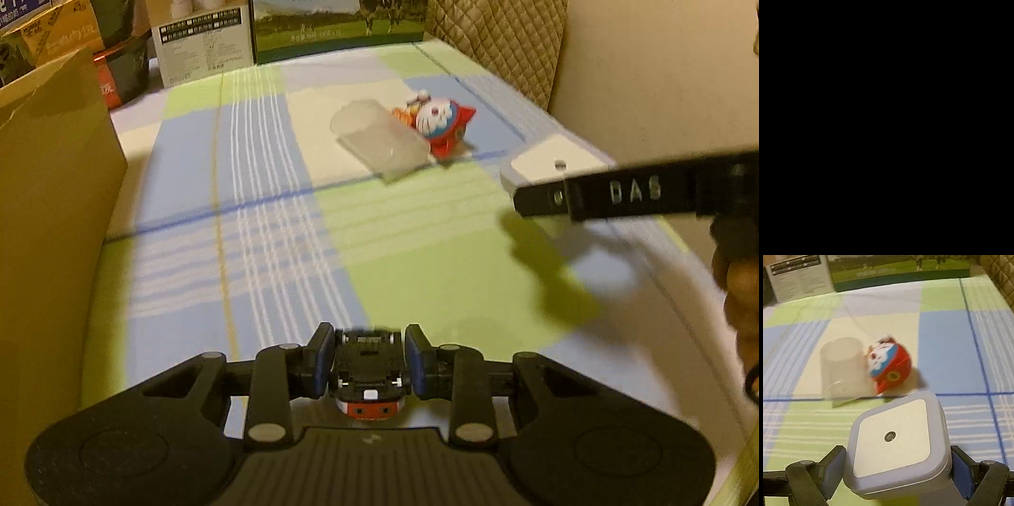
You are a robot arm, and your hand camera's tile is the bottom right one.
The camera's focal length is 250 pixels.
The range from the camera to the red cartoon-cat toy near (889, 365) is 24.2 centimeters.
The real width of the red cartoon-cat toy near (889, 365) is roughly 4.3 centimeters.
